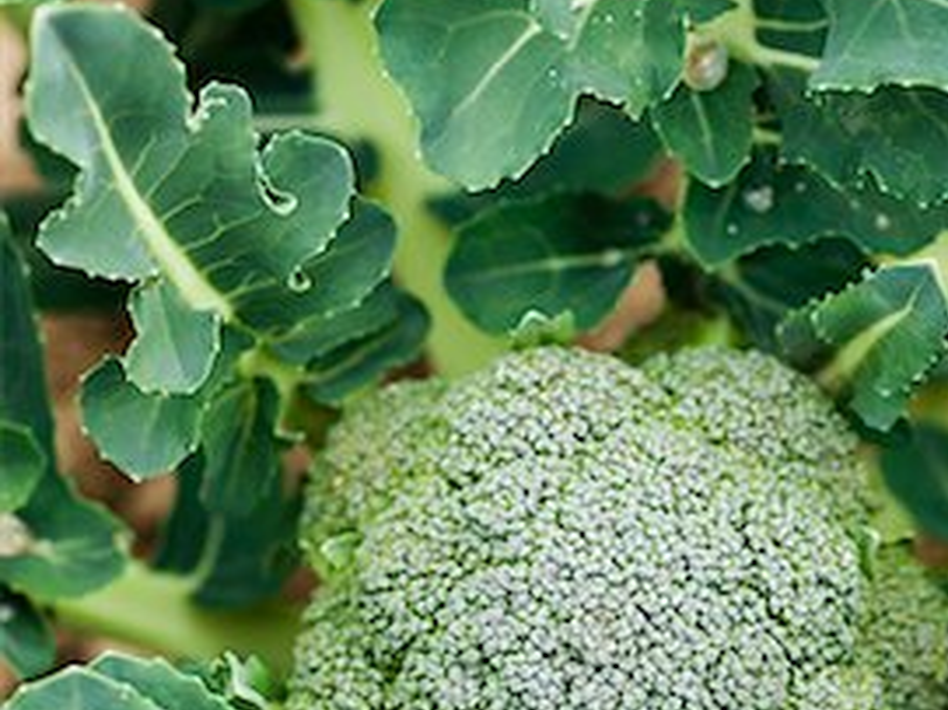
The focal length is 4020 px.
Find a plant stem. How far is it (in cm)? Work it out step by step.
Position in the image: (180, 620)
Opposite edges: (61, 599), (292, 638)
Span in the image = √((292 − 61)² + (638 − 599)²) = 234 px
Real span ≈ 5.9 cm
Distance from the camera = focal length × real span / span in the image = 4020 × 5.9 / 234 = 101.4 cm
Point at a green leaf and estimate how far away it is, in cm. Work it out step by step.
Position in the image: (197, 243)
Opposite edges: (85, 5), (274, 522)
Span in the image = √((274 − 85)² + (522 − 5)²) = 550 px
Real span ≈ 11.7 cm
Distance from the camera = focal length × real span / span in the image = 4020 × 11.7 / 550 = 85.5 cm
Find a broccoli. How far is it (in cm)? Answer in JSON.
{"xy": [610, 655], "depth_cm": 86.1}
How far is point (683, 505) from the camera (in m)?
0.879
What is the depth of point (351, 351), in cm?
94.8
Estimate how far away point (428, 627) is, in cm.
87.3
